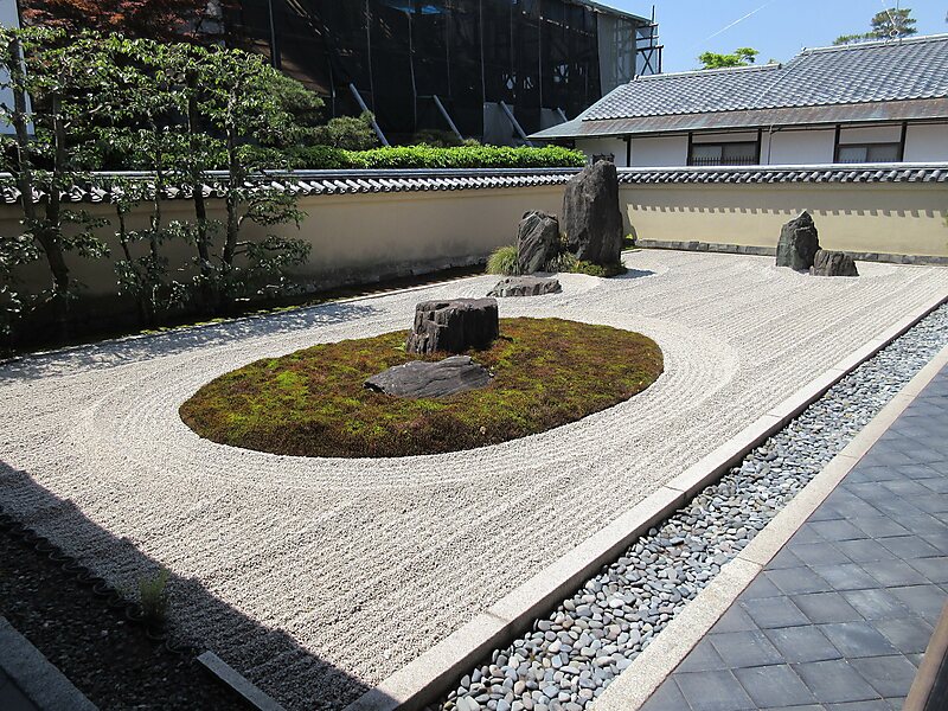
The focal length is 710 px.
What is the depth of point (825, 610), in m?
3.406
